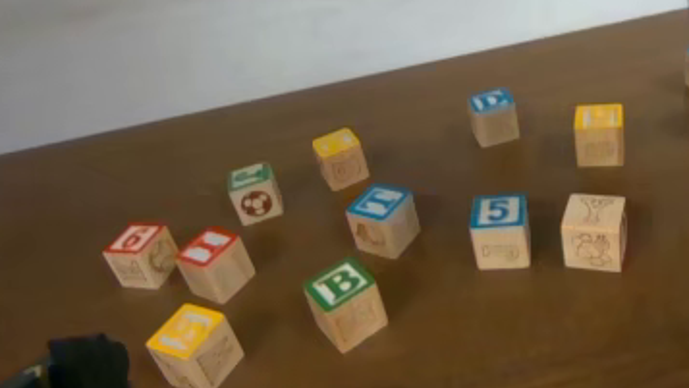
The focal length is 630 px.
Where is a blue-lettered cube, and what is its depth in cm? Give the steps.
Location: (498, 211)
Edge pixels: (500, 195), (500, 267)
Size in the image = 267 − 195 = 72 px
True size ≈ 4.0 cm
Distance from the camera = focal length × true size ÷ size in the image = 630 × 4.0 ÷ 72 = 35.0 cm
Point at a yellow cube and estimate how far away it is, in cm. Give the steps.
Location: (193, 344)
Edge pixels: (167, 320), (225, 377)
Size in the image = √((225 − 167)² + (377 − 320)²) = 81 px
True size ≈ 4.2 cm
Distance from the camera = focal length × true size ÷ size in the image = 630 × 4.2 ÷ 81 = 32.7 cm
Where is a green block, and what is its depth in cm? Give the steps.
Location: (344, 278)
Edge pixels: (314, 299), (363, 268)
Size in the image = √((363 − 314)² + (299 − 268)²) = 58 px
True size ≈ 2.9 cm
Distance from the camera = focal length × true size ÷ size in the image = 630 × 2.9 ÷ 58 = 31.5 cm
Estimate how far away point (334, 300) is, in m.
0.31
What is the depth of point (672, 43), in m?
0.56
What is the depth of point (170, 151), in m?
0.56
